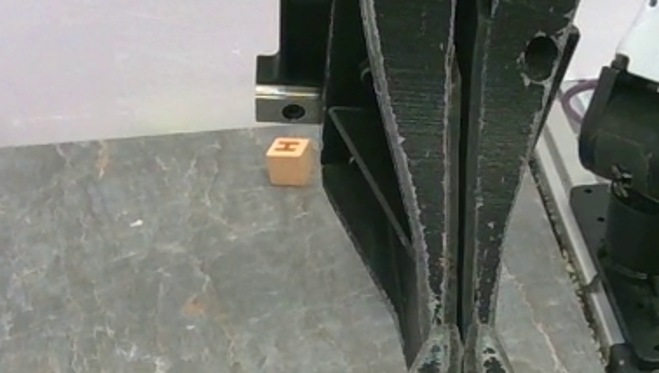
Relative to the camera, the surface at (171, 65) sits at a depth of 77.5 cm.
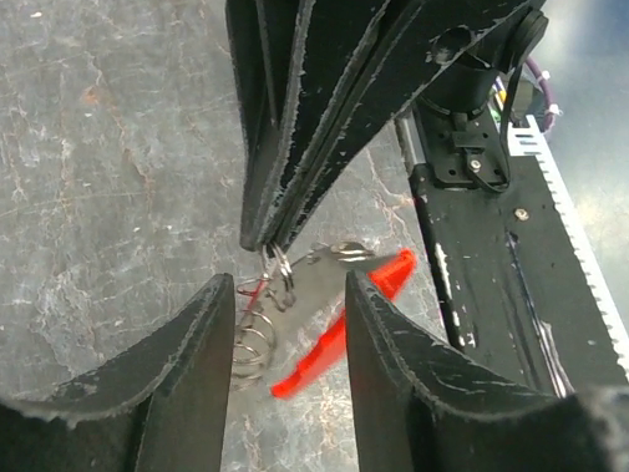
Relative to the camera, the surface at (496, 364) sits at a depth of 37.8 cm.
